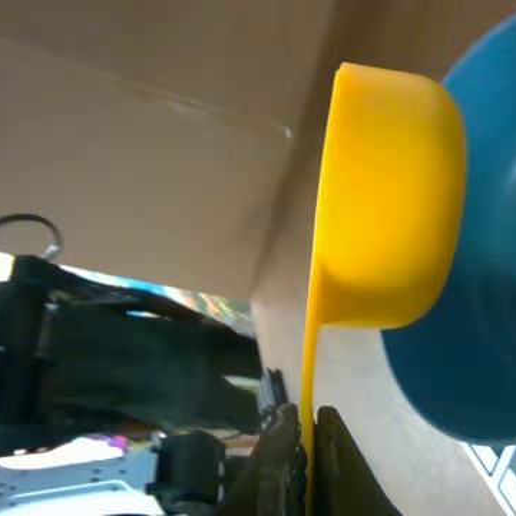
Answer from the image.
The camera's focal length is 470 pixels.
Laterally, the yellow scoop at (394,145) lies away from the gripper tips by 1.7 centimetres right.
